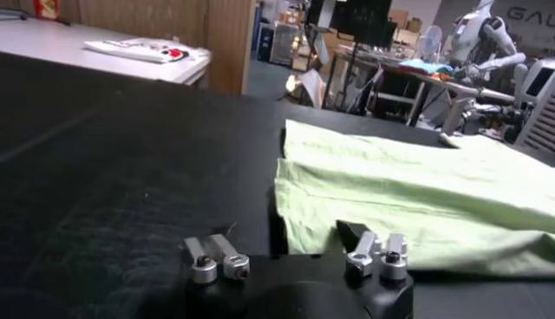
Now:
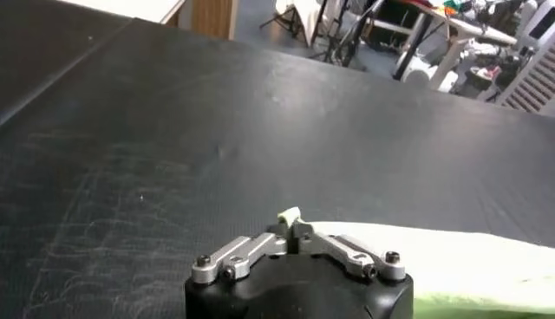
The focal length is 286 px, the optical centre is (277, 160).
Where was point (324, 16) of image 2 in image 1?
[330, 92]
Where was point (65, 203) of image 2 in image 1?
[77, 196]
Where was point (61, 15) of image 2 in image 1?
[97, 77]
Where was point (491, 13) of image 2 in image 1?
[487, 80]
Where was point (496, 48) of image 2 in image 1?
[498, 108]
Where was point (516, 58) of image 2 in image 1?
[517, 112]
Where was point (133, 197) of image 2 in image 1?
[138, 195]
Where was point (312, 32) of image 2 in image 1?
[320, 105]
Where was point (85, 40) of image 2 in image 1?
[114, 92]
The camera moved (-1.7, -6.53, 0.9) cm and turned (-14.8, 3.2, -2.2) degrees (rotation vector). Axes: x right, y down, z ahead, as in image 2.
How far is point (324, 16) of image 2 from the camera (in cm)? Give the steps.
Match in image 1: (330, 92)
Lens distortion: small
Without the rotation = (330, 92) rotated by (14.8, -3.2, 2.2) degrees = (322, 10)
Shift in y = 10 - 16 = -6 px, too small to triangulate
Estimated depth ~ 307.6 cm
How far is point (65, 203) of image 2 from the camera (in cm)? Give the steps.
Match in image 1: (77, 196)
Lens distortion: small
Without the rotation = (77, 196) rotated by (14.8, -3.2, 2.2) degrees = (51, 113)
Shift in y = 113 - 203 = -90 px
Pixels from centre = 113 - 160 = -47 px
Depth = (focal length * move down - pixels from centre * move ahead) / shift = (286 * (-6.53) - (-47) * 0.9) / (-90) = (-1867.58 - (-42.3)) / (-90) = -1825.28 / (-90) = 20.3 cm
